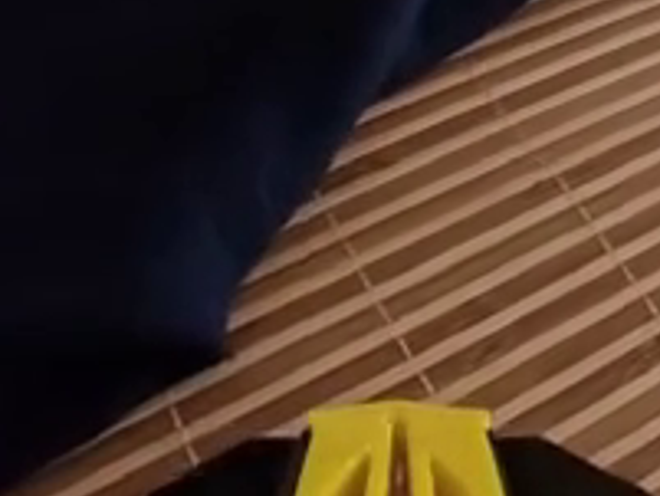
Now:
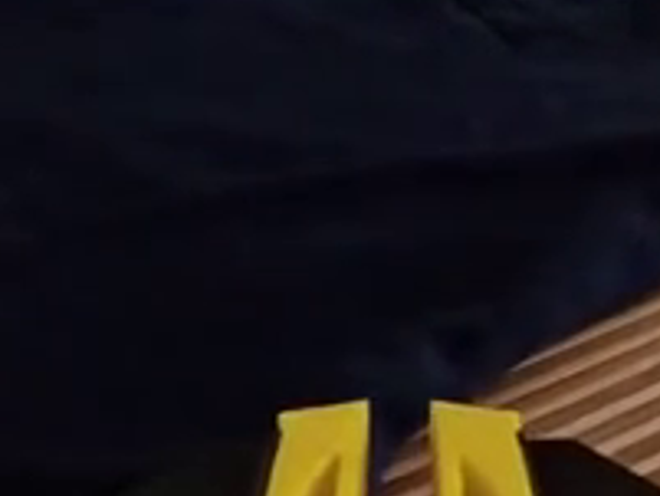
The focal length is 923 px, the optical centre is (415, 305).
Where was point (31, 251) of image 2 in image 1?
out of view
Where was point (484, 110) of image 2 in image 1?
out of view
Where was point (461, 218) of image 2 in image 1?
[303, 5]
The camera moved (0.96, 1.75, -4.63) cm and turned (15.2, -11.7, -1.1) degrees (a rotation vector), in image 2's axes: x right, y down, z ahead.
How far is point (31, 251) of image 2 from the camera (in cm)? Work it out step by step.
Match in image 1: out of view, so can't triangulate
Depth by eye ~ 39.8 cm
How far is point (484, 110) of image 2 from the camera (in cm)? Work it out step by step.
Match in image 1: out of view, so can't triangulate
Depth by eye ~ 43.8 cm
